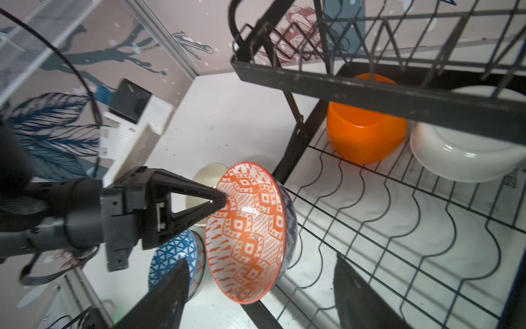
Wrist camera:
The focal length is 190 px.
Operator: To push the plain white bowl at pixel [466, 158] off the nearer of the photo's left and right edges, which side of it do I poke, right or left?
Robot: left
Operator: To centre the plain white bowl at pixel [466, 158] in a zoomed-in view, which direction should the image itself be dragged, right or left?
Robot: left
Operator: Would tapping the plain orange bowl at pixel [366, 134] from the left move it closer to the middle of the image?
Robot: no
